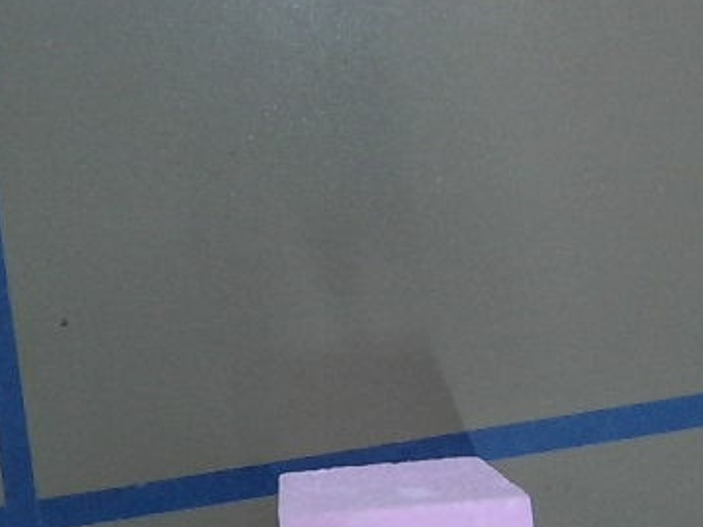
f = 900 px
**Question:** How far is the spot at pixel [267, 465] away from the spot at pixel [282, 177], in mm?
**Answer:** Straight-line distance, the spot at pixel [267, 465] to the spot at pixel [282, 177]: 89 mm.

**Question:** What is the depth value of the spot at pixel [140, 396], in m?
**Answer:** The camera sees the spot at pixel [140, 396] at a depth of 0.273 m.

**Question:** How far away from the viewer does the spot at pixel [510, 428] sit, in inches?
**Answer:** From the viewpoint of this photo, the spot at pixel [510, 428] is 11.1 in away.

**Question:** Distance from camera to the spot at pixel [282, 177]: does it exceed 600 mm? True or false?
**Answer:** false

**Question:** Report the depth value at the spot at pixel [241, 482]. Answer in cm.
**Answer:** The spot at pixel [241, 482] is at a depth of 27.4 cm.

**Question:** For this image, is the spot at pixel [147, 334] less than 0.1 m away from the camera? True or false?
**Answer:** false

